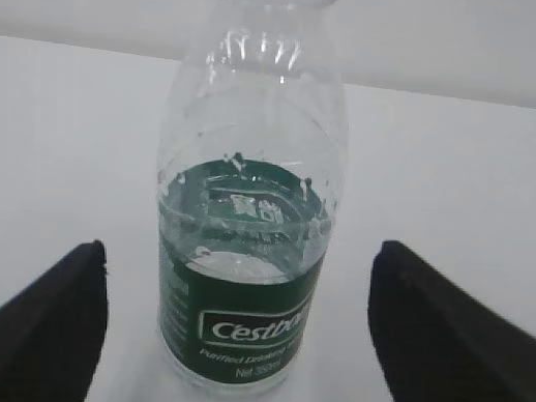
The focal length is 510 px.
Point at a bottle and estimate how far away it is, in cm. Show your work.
Position in the image: (254, 146)
Endpoints: (158, 165), (343, 165)
Apparent span = 343 − 158 = 185 px
Actual span ≈ 11.7 cm
Distance = focal length × actual span ÷ apparent span = 510 × 11.7 ÷ 185 = 32.3 cm
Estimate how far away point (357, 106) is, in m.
0.384
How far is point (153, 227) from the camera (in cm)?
27.1
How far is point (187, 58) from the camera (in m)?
0.433
